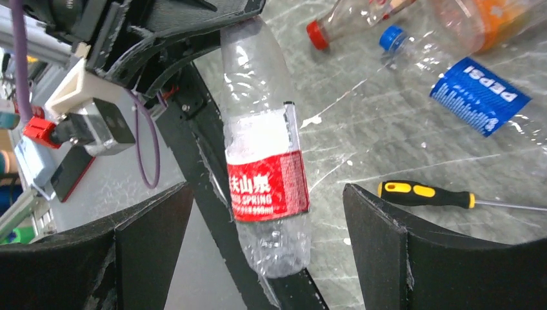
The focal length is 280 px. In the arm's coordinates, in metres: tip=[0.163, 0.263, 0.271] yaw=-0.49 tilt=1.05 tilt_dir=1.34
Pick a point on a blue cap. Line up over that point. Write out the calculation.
Blue cap: at (393, 31)
Going straight down, the gripper lands at: (298, 189)
Offset right in the picture ≈ 0.063 m
Offset up in the picture ≈ 0.194 m
Picture right, in the arm's axes = (cos(yaw), sin(yaw)) = (cos(-0.49), sin(-0.49)) = (0.882, -0.471)
Picture up, in the arm's axes = (-sin(yaw), cos(yaw)) = (0.471, 0.882)
Move = offset right × picture right + offset up × picture up = 0.063 × (0.882, -0.471) + 0.194 × (0.471, 0.882) = (0.147, 0.141) m
Goal = tip + move = (0.163, 0.263) + (0.147, 0.141) = (0.310, 0.404) m
Distance to move = √(0.147² + 0.141²) = 0.204 m
Lined up already (within 0.02 m)? 0.204 ≥ 0.02, so no
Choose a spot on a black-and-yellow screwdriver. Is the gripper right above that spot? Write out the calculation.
Black-and-yellow screwdriver: at (405, 193)
Going straight down, the gripper lands at: (298, 189)
Offset right in the picture ≈ 0.065 m
Offset up in the picture ≈ -0.005 m
Picture right, in the arm's axes = (cos(yaw), sin(yaw)) = (cos(-0.49), sin(-0.49)) = (0.882, -0.471)
Picture up, in the arm's axes = (-sin(yaw), cos(yaw)) = (0.471, 0.882)
Move = offset right × picture right + offset up × picture up = 0.065 × (0.882, -0.471) + (-0.005) × (0.471, 0.882) = (0.055, -0.035) m
Goal = tip + move = (0.163, 0.263) + (0.055, -0.035) = (0.218, 0.228) m
Distance to move = √(0.055² + (-0.035)²) = 0.065 m
Lined up (within 0.02 m)? 0.065 ≥ 0.02, so no
